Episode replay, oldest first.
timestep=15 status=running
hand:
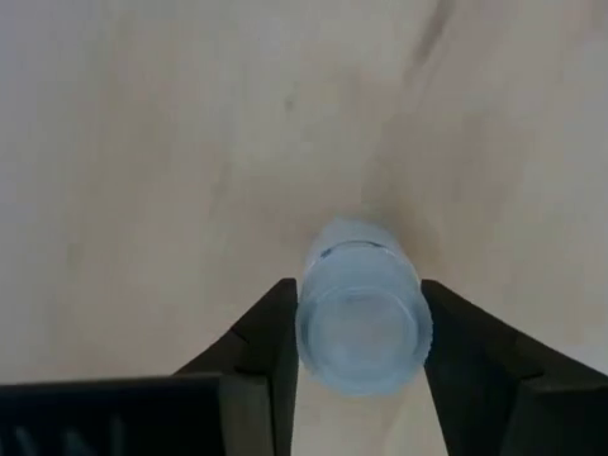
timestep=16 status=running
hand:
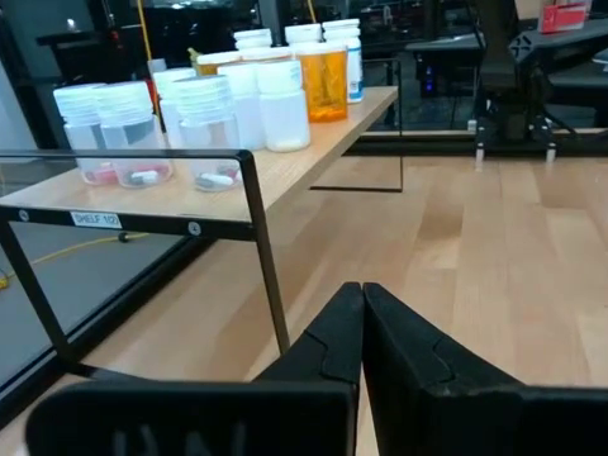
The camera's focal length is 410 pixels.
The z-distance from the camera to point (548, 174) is 57.3 cm.
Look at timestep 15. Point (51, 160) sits 15.3 cm from the camera.
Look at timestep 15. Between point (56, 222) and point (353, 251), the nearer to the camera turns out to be point (353, 251).
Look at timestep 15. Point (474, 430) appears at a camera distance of 7.1 cm.
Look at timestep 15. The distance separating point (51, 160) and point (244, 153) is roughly 7.1 cm.
